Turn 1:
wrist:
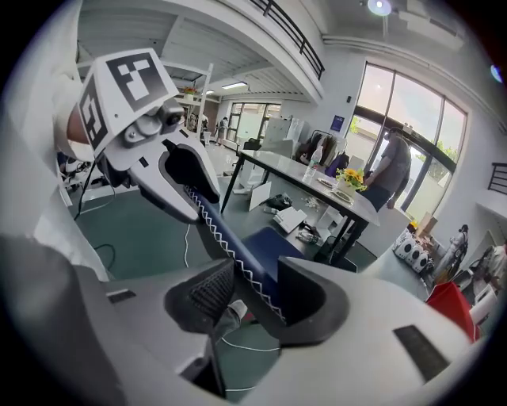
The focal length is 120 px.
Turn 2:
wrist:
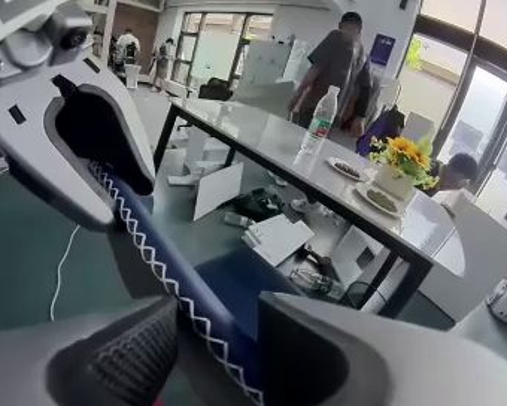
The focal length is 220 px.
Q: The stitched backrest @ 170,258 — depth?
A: roughly 0.4 feet
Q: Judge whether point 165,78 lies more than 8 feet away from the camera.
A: yep
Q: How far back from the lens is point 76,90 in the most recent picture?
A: roughly 0.4 feet
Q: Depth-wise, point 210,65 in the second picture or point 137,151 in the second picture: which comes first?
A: point 137,151 in the second picture
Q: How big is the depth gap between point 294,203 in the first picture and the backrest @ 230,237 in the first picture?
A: roughly 6.4 feet
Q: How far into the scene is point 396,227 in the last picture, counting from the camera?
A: roughly 1.6 feet
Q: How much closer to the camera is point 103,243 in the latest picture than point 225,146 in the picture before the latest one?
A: 16.1 feet
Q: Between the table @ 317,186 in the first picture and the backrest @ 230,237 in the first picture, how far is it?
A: roughly 2.2 feet
